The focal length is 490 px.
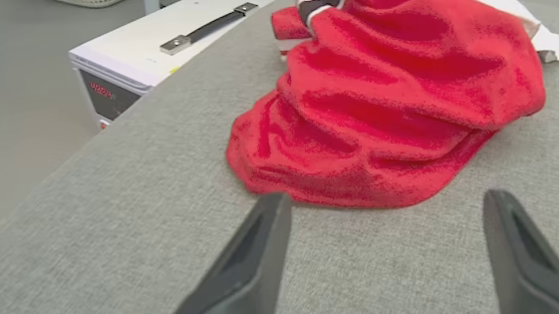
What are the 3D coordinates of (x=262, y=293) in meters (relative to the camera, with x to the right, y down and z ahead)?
(-0.003, 0.023, 0.083)

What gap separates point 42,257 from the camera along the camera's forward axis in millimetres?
254

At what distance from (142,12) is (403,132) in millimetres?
1180

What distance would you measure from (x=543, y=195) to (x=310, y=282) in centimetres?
12.3

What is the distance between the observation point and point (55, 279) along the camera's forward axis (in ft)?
0.787

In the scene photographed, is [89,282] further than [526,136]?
No

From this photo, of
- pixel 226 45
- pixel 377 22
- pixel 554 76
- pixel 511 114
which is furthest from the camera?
pixel 226 45

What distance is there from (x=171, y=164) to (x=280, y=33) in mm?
107

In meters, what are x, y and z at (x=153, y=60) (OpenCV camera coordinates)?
(-0.180, -0.141, 0.759)

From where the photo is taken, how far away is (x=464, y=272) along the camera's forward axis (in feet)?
0.659

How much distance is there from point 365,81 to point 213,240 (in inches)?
4.22

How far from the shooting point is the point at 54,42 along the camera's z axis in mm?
1237

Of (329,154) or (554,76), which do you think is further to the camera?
(554,76)

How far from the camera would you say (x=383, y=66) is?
0.239 metres

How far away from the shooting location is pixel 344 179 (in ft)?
0.728

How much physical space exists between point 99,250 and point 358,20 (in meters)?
0.172

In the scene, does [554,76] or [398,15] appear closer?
[398,15]

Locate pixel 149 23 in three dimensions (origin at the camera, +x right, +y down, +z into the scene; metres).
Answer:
(-0.209, -0.221, 0.859)

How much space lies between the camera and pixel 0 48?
123.9 centimetres

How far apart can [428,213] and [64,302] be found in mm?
169

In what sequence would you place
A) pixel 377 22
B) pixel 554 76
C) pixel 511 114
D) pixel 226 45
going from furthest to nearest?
pixel 226 45
pixel 554 76
pixel 377 22
pixel 511 114

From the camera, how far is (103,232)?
10.03 inches

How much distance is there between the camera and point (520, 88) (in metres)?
0.227
